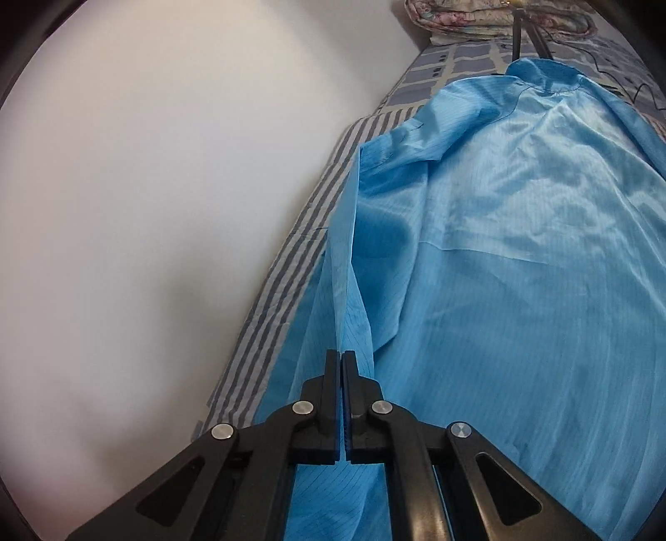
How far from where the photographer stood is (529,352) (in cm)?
12.6

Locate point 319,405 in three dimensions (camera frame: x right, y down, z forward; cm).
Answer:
(-0.5, 4.1, 8.4)

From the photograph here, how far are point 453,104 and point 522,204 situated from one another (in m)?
0.186

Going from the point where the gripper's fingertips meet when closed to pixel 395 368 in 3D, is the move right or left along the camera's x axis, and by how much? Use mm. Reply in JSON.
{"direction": "right", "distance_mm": 44}

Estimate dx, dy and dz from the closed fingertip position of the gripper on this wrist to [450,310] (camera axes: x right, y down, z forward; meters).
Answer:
(0.082, -0.021, 0.038)

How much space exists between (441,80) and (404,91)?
83mm

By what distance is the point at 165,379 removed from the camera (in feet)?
1.087

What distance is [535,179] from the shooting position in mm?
164

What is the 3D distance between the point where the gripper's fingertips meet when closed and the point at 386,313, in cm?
8.6

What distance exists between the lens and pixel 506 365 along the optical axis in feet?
0.434

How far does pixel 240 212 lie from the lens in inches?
14.82

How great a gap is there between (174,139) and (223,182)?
0.107 metres

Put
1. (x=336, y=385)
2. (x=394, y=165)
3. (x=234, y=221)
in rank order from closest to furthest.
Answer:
(x=336, y=385) → (x=394, y=165) → (x=234, y=221)

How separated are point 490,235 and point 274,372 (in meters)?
0.232

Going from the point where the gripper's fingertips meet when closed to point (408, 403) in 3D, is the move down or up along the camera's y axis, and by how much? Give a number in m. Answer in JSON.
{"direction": "down", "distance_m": 0.040}

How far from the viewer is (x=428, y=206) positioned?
0.748ft

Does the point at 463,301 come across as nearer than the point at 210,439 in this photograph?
No

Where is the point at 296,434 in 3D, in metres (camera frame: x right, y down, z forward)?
(-0.011, 0.046, 0.072)

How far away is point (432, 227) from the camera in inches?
8.38

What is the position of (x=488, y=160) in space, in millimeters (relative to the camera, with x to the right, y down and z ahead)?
(161, -133, 206)

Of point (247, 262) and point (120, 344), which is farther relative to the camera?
point (247, 262)

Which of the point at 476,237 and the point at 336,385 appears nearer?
the point at 336,385

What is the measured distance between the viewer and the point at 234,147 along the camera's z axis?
33.7cm

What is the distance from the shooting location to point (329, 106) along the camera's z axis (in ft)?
1.440

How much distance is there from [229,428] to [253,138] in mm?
418

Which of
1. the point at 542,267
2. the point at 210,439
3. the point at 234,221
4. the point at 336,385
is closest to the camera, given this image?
the point at 210,439

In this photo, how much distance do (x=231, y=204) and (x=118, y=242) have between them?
184 millimetres
